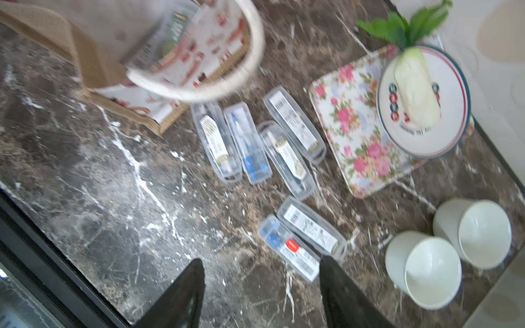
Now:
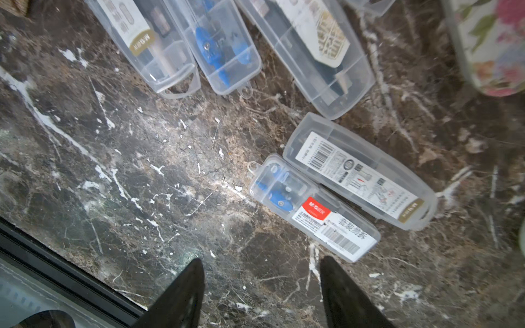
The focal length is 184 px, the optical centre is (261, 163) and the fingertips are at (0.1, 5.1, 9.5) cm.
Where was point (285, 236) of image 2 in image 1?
[272, 267]
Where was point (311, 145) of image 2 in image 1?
[291, 211]
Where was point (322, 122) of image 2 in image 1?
[295, 200]
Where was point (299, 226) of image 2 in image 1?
[283, 256]
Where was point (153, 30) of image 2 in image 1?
[227, 154]
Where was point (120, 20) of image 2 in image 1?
[215, 149]
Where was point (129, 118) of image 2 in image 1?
[196, 188]
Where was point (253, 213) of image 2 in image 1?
[256, 250]
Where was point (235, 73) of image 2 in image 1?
[258, 175]
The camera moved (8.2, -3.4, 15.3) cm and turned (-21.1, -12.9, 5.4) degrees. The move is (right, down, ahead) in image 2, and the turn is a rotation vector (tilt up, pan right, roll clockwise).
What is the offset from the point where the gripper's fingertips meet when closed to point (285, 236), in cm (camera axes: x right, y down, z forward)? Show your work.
Match in image 1: (272, 267)
Lens distortion: small, but non-square pixels can throw off triangulation
Depth ≈ 19.6 cm
Right of the camera ≈ 2.5 cm
Down from the camera ≈ 7.3 cm
Offset = (right, down, depth) - fingertips = (2.5, 7.3, 19.6) - (0.1, 5.1, 9.5) = (2.4, 2.2, 10.1) cm
Is that point where the fingertips would close? no
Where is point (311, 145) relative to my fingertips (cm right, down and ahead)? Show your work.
Match in image 1: (291, 211)
Lens distortion: small
Corrected for the turn = (291, 211) rotated by (21.1, 12.9, -5.4) degrees = (336, 138)
Shift in x = 336 - 311 = 25 px
Pixels from centre = 336 - 261 = 75 px
Depth = (focal length × move right - pixels from centre × move ahead) / shift = (184 × 8.2 - 75 × 15.3) / 25 = (1508.8 - 1147.5) / 25 = 361.3 / 25 = 14.5 cm
Right of the camera = (x - centre x) × depth / focal length = (311 - 261) × 14.5 / 184 = 3.9 cm
Down from the camera = (y - centre y) × depth / focal length = (145 - 163) × 14.5 / 184 = -1.4 cm
Offset = (right, down, depth) - fingertips = (3.9, -1.4, 14.5) - (0.1, 5.1, 9.5) = (3.8, -6.5, 5.0) cm
Is that point where the fingertips would close? no
